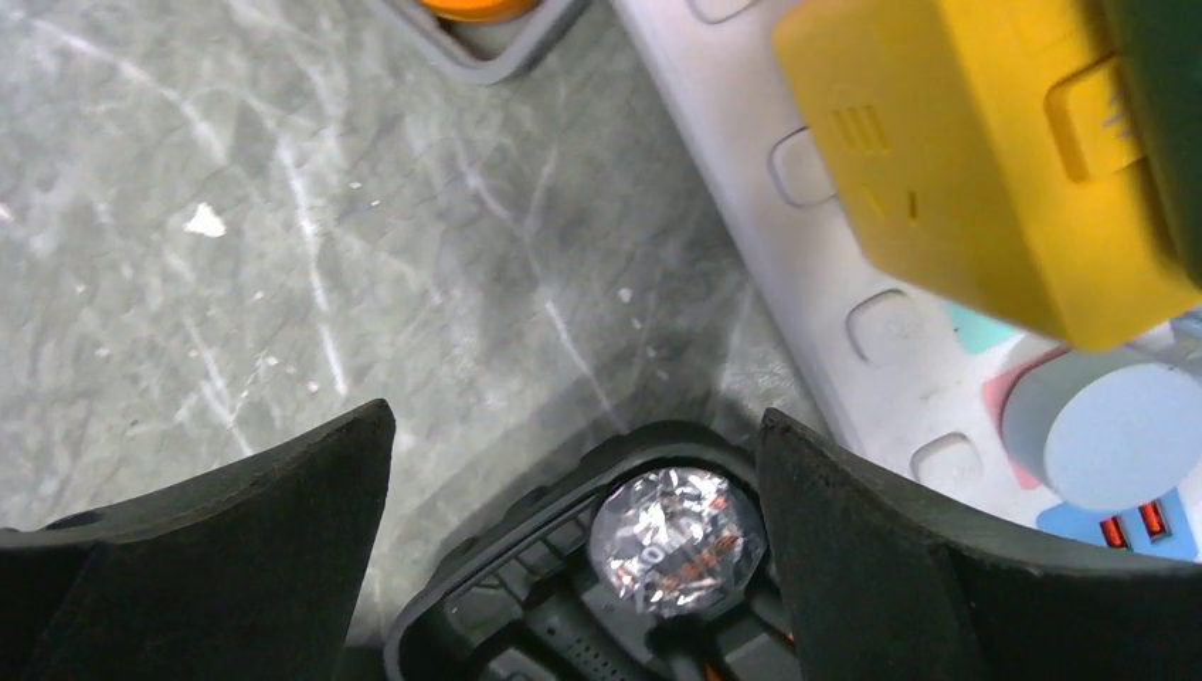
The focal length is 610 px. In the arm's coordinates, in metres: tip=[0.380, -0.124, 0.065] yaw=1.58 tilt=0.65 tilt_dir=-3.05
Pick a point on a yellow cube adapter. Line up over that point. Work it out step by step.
Yellow cube adapter: at (957, 92)
Where the gripper would land: (591, 358)
Error right in the image ≈ 0.054 m
Error up in the image ≈ 0.067 m
Image right, in the arm's axes = (cos(yaw), sin(yaw)) = (cos(1.58), sin(1.58)) = (-0.009, 1.000)
Image up, in the arm's axes = (-sin(yaw), cos(yaw)) = (-1.000, -0.009)
Move = error right · image right + error up · image up = 0.054 · (-0.009, 1.000) + 0.067 · (-1.000, -0.009) = (-0.067, 0.053) m
Target = tip + move = (0.380, -0.124) + (-0.067, 0.053) = (0.313, -0.071) m
Length of the move = √((-0.067)² + 0.053²) = 0.085 m
Lined up to begin with (within 0.02 m)? 0.085 ≥ 0.02, so no
